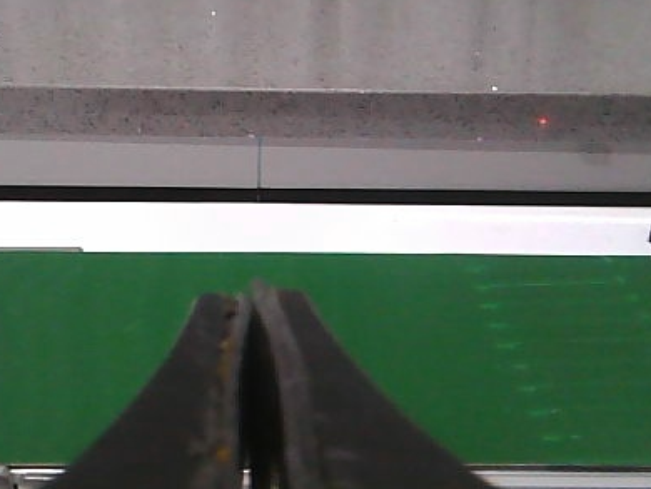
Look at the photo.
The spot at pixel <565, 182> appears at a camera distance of 26 inches.
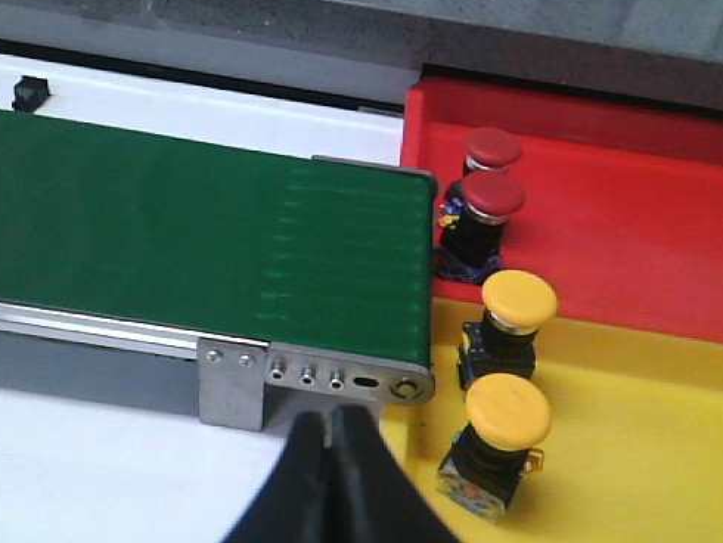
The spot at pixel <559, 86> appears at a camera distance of 24 inches.
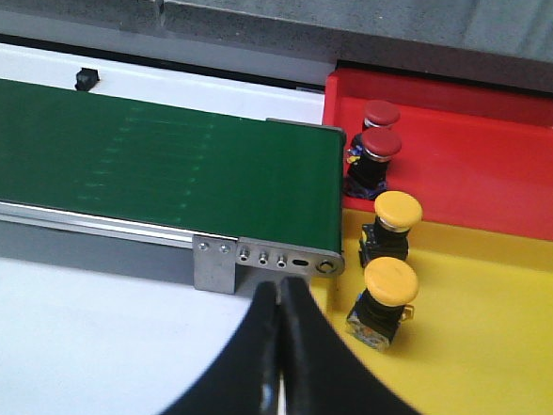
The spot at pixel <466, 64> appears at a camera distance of 22 inches.
